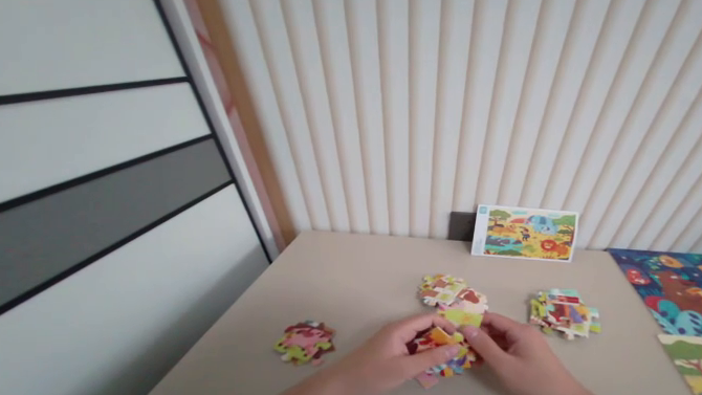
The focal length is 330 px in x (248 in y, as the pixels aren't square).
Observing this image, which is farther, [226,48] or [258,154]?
[258,154]

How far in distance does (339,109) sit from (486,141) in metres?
0.224

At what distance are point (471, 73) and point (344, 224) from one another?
1.340 ft

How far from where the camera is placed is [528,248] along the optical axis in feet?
1.649

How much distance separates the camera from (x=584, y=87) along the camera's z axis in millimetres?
366

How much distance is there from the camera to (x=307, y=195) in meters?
0.626

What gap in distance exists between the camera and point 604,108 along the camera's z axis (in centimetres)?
37.1

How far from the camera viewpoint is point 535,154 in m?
0.442

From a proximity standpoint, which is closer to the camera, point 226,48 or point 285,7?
point 285,7

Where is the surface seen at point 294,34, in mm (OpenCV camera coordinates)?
(-64, -268, 451)

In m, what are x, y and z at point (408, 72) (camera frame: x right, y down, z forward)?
(0.077, -0.220, 0.433)

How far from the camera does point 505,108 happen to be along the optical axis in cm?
41.9

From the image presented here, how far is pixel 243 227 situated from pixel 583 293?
594 millimetres

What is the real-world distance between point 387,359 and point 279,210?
42.5 centimetres

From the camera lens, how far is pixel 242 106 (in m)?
0.544

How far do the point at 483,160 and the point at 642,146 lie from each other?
9.30 inches

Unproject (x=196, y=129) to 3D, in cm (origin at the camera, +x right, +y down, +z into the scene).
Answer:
(-19.4, -11.8, 51.5)

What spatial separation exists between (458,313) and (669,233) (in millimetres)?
463

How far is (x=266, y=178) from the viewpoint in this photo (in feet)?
2.041

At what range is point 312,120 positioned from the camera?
0.528m
